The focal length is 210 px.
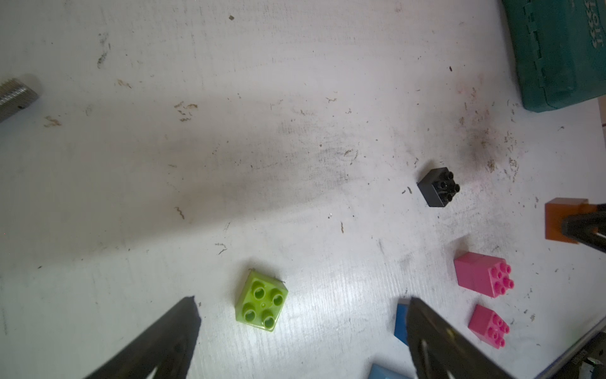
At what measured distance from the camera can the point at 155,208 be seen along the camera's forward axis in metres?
0.162

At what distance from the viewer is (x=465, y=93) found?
0.285m

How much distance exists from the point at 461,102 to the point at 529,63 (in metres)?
0.136

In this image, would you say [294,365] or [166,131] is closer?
[166,131]

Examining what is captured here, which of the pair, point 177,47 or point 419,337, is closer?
point 419,337

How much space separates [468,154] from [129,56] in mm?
379

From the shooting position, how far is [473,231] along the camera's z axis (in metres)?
0.278

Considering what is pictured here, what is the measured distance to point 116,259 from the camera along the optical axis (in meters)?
0.152

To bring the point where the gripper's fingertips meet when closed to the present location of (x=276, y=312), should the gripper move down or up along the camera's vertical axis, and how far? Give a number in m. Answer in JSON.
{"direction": "down", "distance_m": 0.042}

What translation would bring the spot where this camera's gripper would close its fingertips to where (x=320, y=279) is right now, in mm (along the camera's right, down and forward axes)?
(18, 30, 107)

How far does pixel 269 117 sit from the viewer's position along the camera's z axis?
195mm

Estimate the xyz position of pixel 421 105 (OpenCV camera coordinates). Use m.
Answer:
(0.147, -0.097, 0.258)

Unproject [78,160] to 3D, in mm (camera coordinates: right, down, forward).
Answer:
(-158, -19, 148)

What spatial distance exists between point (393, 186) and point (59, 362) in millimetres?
303

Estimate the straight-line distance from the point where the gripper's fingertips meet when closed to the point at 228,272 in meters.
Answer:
0.102

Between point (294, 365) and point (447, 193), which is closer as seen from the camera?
point (294, 365)

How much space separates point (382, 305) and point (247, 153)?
202 mm

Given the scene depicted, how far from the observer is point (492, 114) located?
0.993 ft

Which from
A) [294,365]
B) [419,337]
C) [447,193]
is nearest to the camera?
[419,337]

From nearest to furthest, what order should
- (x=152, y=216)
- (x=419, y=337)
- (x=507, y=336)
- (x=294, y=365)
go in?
(x=419, y=337)
(x=152, y=216)
(x=294, y=365)
(x=507, y=336)

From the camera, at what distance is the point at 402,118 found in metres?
0.247

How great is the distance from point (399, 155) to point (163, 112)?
0.772 ft

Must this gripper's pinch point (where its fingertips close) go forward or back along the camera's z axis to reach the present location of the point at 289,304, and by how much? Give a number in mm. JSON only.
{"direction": "forward", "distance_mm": 96}

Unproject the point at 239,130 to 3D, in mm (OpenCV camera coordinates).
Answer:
(-54, -48, 185)

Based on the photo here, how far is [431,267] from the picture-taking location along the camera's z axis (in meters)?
0.251

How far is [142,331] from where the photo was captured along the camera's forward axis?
154mm

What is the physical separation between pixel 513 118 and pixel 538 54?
8.2cm
